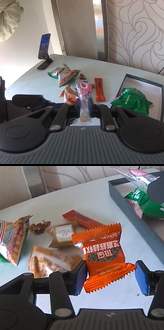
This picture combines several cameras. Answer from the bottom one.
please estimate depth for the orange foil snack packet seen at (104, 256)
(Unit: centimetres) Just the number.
14.6

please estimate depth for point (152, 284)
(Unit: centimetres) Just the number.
10.1

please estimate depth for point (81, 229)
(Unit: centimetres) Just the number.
31.1

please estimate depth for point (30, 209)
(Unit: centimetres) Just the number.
41.1

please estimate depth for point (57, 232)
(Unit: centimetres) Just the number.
27.2

